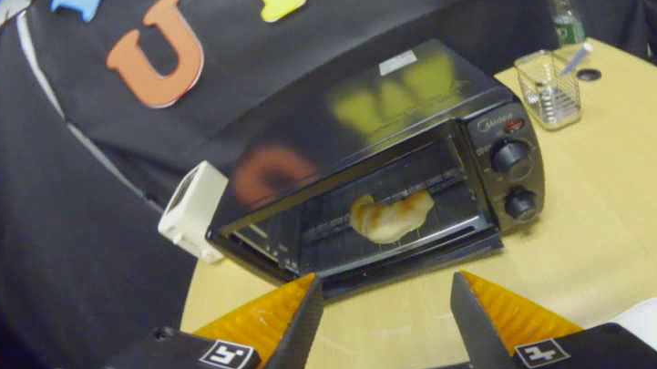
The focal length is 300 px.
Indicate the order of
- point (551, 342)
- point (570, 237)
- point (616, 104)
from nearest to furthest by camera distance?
point (551, 342)
point (570, 237)
point (616, 104)

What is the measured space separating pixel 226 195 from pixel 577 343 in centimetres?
33.8

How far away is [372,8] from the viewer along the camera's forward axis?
0.533 m

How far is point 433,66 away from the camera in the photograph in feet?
0.925

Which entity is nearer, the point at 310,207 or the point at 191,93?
the point at 310,207

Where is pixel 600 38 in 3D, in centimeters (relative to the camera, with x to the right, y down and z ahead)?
(74.9, -47.1, 44.4)

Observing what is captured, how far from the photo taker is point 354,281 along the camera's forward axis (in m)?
0.329

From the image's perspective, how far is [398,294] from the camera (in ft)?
1.061

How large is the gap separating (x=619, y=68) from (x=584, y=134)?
25.5 cm

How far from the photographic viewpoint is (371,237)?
347 millimetres

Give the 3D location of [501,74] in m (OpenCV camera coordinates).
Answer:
(0.395, -0.293, 0.550)

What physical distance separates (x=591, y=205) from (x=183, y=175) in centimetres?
89.2

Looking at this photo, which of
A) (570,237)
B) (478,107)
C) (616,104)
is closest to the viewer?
(478,107)

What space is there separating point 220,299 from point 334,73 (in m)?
0.610

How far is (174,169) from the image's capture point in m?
0.748

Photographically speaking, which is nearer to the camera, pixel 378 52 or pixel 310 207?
pixel 310 207

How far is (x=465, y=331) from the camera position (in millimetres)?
107

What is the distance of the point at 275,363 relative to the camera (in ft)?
0.250

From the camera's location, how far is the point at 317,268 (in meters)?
0.352

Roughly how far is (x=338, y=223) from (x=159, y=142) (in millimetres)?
608

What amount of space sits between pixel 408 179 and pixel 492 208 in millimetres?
146

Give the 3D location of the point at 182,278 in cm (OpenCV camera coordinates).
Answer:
(-48.4, 34.3, 81.5)

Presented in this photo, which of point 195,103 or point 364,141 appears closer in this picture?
point 364,141
